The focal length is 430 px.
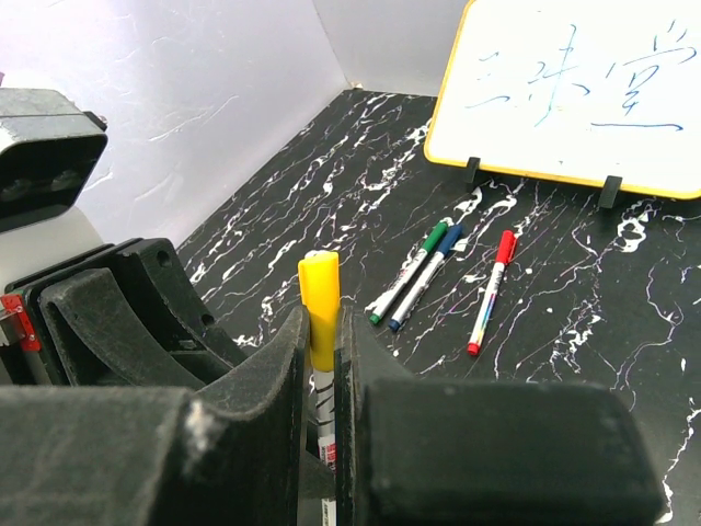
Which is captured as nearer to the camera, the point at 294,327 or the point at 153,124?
the point at 294,327

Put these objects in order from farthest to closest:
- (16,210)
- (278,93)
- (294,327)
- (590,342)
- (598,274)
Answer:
1. (278,93)
2. (598,274)
3. (590,342)
4. (16,210)
5. (294,327)

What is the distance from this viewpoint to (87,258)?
16.7cm

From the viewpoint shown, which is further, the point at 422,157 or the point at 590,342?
the point at 422,157

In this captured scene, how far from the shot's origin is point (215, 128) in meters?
0.702

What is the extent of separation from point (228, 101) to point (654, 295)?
643 millimetres

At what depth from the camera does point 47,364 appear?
0.459 ft

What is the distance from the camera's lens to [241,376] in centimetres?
8.4

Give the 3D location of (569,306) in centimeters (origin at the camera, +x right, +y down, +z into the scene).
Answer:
(19.3, 3.5, 38.0)

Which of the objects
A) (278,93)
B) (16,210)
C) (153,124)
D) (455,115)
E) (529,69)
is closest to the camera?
(16,210)

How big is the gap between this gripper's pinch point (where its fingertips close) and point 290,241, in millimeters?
449

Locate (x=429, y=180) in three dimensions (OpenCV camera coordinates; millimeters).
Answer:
(102, -113, 561)

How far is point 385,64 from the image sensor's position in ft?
2.434

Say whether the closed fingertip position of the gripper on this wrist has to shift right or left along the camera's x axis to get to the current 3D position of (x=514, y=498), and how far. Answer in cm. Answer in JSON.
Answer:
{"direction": "right", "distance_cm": 1.9}

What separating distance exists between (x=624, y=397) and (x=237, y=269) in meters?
0.466

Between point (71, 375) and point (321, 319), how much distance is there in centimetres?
8.4

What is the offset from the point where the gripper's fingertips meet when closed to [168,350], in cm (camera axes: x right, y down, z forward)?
(-6.7, 1.7, 2.7)

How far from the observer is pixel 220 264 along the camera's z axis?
0.616m

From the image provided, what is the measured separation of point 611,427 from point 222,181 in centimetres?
76.1

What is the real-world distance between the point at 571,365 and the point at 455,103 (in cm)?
33.6

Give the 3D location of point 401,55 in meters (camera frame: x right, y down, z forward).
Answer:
(0.082, -0.347, 0.703)

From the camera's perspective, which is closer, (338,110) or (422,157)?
(422,157)

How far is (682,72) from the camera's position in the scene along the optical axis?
38.8 centimetres

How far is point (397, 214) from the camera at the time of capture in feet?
1.781

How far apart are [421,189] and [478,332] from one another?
233mm

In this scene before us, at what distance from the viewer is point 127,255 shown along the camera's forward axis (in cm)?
16.6

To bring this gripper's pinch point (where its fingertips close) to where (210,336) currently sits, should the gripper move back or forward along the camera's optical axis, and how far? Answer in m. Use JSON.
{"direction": "forward", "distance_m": 0.028}
